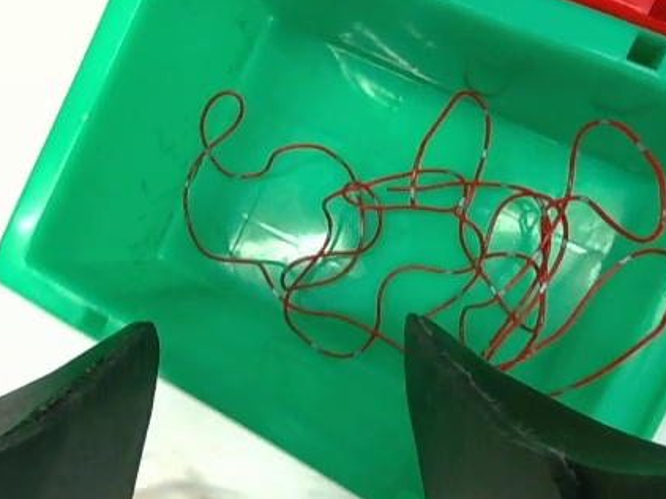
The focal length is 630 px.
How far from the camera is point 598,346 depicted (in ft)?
0.585

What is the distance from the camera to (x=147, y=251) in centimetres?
21.6

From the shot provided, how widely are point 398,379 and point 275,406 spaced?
0.197ft

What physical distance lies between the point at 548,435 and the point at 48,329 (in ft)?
0.715

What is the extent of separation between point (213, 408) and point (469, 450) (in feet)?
0.258

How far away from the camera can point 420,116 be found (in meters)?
0.215

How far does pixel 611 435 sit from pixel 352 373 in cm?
13.1

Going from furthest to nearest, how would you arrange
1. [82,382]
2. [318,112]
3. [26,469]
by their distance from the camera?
[318,112] > [82,382] > [26,469]

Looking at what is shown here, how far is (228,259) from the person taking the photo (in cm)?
22.7

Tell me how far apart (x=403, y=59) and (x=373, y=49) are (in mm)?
11

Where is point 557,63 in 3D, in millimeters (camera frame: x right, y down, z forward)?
(52, -43, 147)

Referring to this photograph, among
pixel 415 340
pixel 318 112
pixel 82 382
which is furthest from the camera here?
pixel 318 112

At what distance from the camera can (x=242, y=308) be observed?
0.703 ft

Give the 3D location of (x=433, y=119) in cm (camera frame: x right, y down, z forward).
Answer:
(3.4, -4.4, 21.4)

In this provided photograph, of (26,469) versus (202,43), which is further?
(202,43)

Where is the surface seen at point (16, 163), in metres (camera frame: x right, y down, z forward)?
(-0.129, -0.035, 0.248)

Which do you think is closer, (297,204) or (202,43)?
(202,43)

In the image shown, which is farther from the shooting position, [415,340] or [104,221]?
[104,221]

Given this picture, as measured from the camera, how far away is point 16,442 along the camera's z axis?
75 mm

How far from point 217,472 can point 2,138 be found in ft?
0.525

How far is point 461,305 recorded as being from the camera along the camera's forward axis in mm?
214

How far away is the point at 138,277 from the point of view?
0.647 feet

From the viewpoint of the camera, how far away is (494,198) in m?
0.211
